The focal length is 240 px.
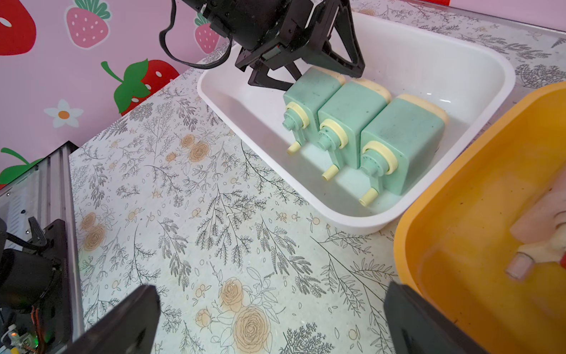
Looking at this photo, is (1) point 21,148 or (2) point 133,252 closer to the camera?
(2) point 133,252

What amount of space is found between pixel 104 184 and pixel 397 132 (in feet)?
1.557

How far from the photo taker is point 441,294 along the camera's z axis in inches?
8.96

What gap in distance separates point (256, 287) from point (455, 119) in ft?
1.004

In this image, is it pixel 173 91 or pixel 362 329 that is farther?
pixel 173 91

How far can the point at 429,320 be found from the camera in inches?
3.03

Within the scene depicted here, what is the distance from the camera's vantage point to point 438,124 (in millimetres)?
223

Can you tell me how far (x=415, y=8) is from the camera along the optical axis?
0.441 metres

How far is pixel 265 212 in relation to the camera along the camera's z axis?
31.4 cm

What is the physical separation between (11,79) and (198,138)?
364 millimetres

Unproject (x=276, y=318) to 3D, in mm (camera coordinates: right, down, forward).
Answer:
(-7, 133, 252)

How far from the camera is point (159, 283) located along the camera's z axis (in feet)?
0.988

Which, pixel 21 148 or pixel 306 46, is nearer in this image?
pixel 306 46

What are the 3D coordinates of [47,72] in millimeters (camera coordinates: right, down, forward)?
(-455, -187, 429)

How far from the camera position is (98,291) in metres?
0.316

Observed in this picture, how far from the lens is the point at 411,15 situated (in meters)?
0.433

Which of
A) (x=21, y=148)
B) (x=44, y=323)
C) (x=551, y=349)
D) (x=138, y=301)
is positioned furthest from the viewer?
(x=21, y=148)

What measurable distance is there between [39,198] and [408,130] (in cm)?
63.3

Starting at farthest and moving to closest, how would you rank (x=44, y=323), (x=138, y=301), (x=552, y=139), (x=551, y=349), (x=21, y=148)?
(x=21, y=148) > (x=44, y=323) > (x=552, y=139) > (x=551, y=349) > (x=138, y=301)

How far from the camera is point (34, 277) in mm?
304

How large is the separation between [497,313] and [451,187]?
0.329ft

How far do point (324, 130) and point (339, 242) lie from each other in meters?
0.117

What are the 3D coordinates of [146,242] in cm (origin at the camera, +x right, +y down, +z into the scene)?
(-19.4, 8.6, 33.5)
